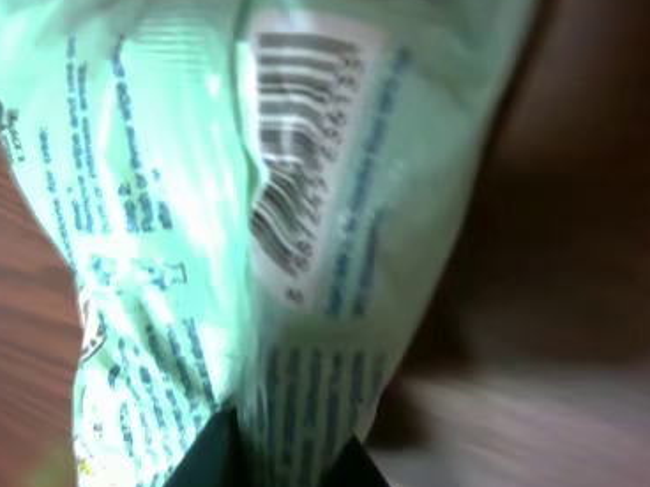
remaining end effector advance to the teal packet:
6 millimetres.
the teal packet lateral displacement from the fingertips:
Left 6 millimetres.
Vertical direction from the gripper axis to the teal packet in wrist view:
Up.
